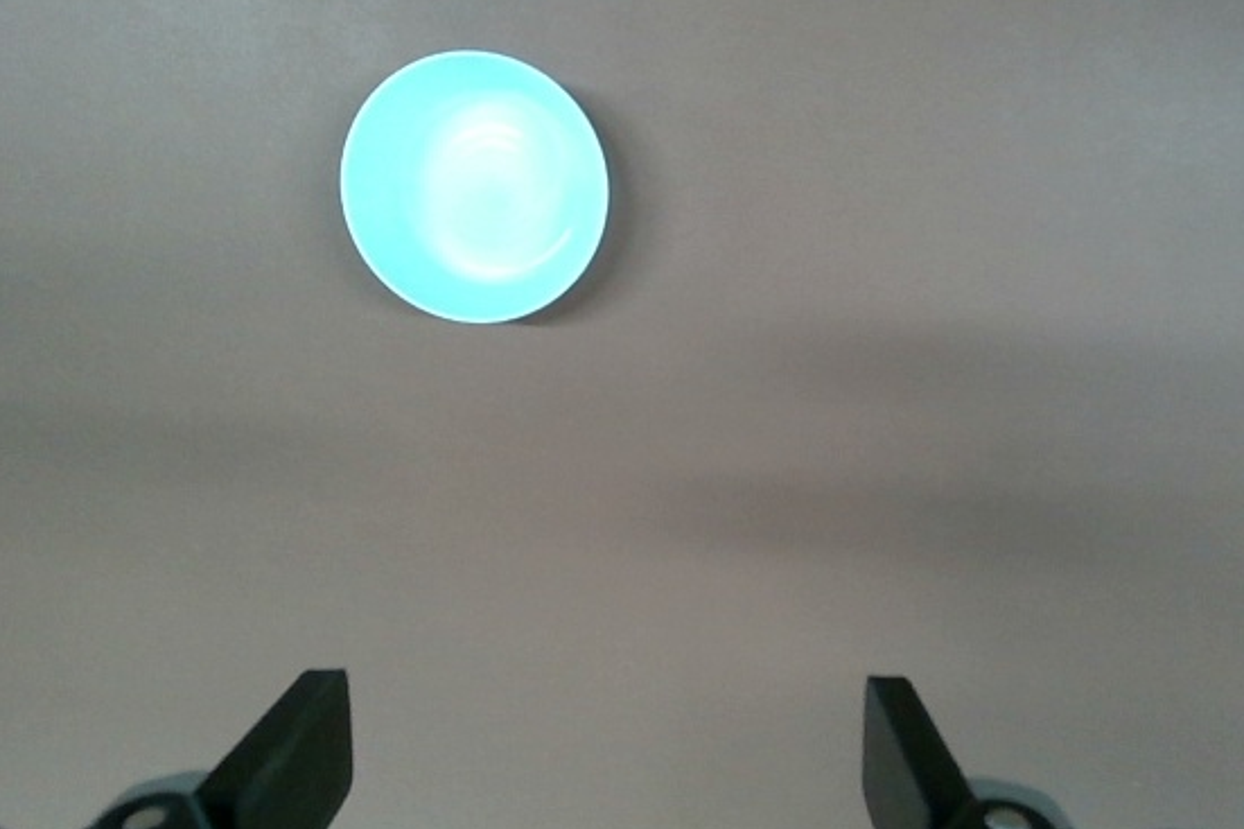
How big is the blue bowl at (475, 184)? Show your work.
Real size ≈ 12.1 cm
Opposite edges: (353, 126), (597, 248)
Size in the image = √((597 − 353)² + (248 − 126)²) = 273 px
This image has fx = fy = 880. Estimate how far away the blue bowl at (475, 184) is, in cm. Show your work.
Distance from the camera = focal length × real size / size in the image = 880 × 12.1 / 273 = 39.0 cm
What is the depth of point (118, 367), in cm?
45.3
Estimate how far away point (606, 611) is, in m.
0.483
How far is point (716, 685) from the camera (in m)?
0.494
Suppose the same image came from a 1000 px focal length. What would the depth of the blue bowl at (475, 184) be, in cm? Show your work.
Distance from the camera = focal length × real size / size in the image = 1000 × 12.1 / 273 = 44.3 cm
